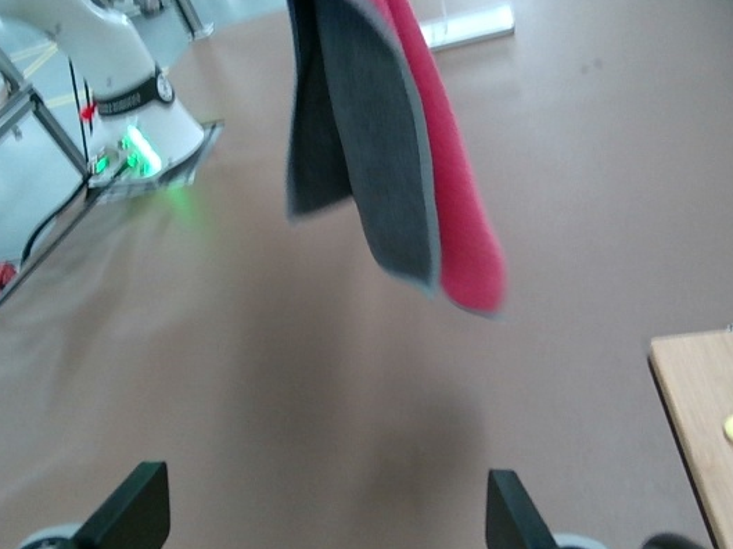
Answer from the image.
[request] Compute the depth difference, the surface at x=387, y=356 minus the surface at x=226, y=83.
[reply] -24.8 in
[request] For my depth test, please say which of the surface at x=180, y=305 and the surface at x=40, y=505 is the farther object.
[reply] The surface at x=180, y=305
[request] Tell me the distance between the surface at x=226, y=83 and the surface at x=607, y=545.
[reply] 43.1 in
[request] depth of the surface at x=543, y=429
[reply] 16.9 in
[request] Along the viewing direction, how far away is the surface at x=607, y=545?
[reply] 14.2 in
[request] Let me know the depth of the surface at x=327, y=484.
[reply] 17.7 in
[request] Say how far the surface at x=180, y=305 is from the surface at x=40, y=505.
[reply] 10.1 in
